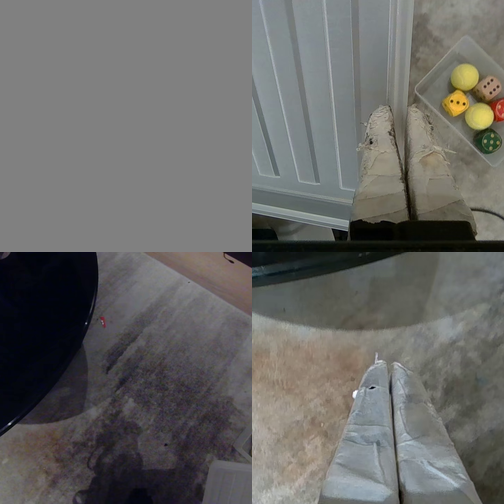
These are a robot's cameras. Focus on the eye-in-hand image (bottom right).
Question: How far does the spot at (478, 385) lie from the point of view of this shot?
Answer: I'd estimate 0.653 m.

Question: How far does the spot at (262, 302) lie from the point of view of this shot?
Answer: I'd estimate 0.627 m.

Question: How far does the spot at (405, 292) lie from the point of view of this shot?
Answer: I'd estimate 0.665 m.

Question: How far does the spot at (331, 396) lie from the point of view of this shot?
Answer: I'd estimate 0.616 m.

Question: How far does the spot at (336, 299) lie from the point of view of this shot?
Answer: I'd estimate 0.645 m.

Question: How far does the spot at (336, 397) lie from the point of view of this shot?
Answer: I'd estimate 0.617 m.

